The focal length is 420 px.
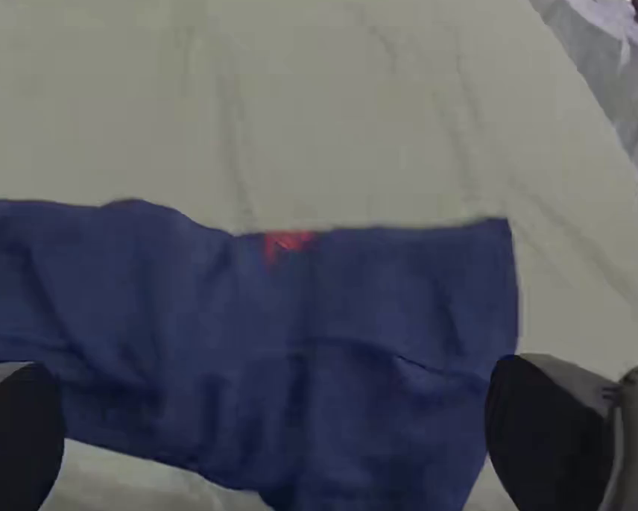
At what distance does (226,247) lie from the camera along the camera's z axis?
1.035 feet

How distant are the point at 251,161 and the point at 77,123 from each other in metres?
0.21

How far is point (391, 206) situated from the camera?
371 millimetres

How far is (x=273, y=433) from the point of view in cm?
25.1

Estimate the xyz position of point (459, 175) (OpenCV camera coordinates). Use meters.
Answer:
(0.138, -0.073, 0.395)

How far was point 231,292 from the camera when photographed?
0.964 feet

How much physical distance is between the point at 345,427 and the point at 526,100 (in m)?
0.44

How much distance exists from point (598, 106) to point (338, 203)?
418 mm

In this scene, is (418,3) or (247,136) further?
(418,3)

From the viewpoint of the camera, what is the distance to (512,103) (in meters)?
0.47

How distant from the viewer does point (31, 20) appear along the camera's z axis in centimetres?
53.8

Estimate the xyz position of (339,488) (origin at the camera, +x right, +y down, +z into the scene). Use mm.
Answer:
(15, 141, 236)

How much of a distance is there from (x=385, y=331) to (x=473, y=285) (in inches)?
3.16

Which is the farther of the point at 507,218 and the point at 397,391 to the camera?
the point at 507,218

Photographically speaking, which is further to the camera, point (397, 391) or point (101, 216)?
point (101, 216)

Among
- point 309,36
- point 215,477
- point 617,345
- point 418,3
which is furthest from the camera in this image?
point 418,3

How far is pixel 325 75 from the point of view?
18.30 inches

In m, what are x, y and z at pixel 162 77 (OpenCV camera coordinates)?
(-0.186, -0.209, 0.450)

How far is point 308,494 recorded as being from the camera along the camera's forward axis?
235 millimetres

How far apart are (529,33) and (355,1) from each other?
0.29 meters

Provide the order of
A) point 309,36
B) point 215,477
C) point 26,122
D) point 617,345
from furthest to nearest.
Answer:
point 309,36 → point 26,122 → point 617,345 → point 215,477

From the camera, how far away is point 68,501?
23.2 centimetres

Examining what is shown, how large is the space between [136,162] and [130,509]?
30.3 cm
